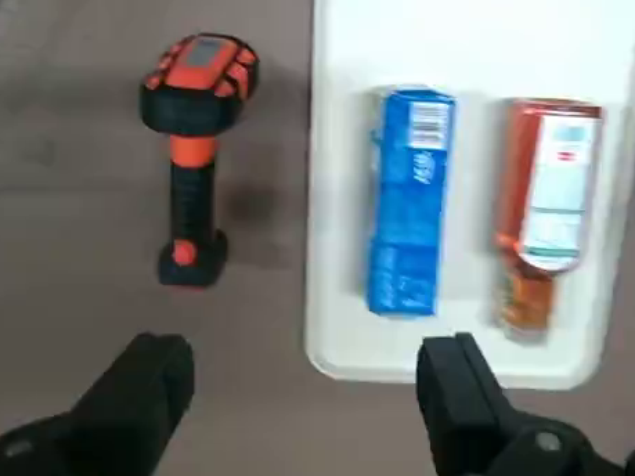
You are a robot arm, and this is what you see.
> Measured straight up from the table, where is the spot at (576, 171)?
Around 6.0 cm.
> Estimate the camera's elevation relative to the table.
Around 44.9 cm.
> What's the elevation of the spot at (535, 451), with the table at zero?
Around 37.4 cm.
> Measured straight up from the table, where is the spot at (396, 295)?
Around 6.0 cm.
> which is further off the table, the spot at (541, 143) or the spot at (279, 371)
The spot at (541, 143).
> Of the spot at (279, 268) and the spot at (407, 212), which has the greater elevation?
The spot at (407, 212).
